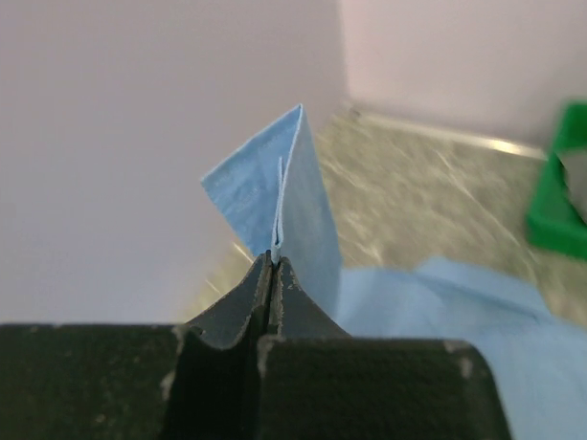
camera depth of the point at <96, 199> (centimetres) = 35.4
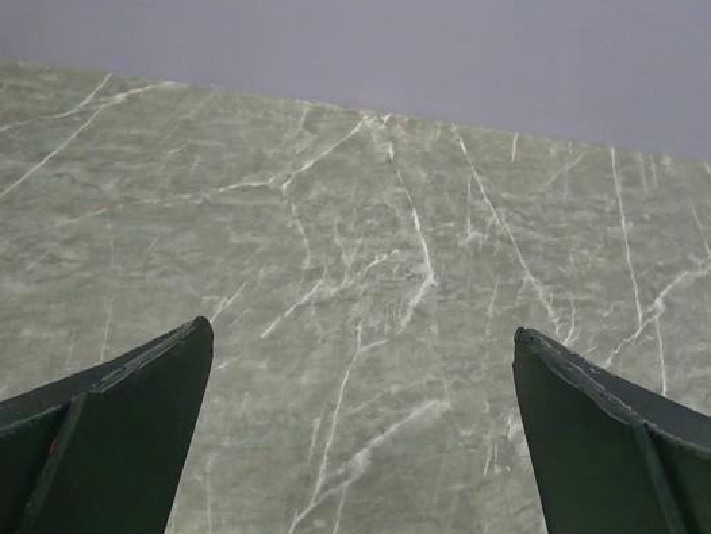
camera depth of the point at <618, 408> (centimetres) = 8.6
